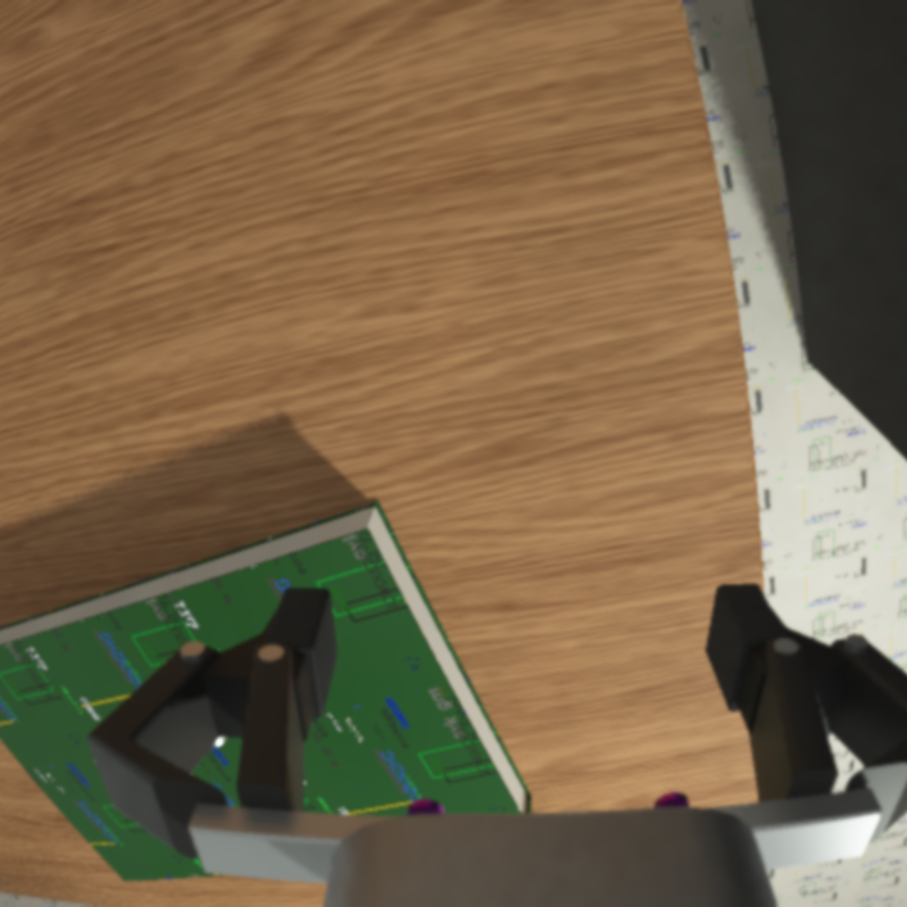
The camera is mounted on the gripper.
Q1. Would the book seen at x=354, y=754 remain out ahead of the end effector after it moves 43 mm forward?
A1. yep

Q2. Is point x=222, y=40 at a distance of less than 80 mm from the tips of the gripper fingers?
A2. nope

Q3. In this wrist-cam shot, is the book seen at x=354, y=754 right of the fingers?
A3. nope

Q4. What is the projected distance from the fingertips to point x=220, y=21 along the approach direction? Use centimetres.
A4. around 12.4 cm

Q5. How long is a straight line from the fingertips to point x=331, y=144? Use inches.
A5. around 6.5 in

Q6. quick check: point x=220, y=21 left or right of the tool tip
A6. left

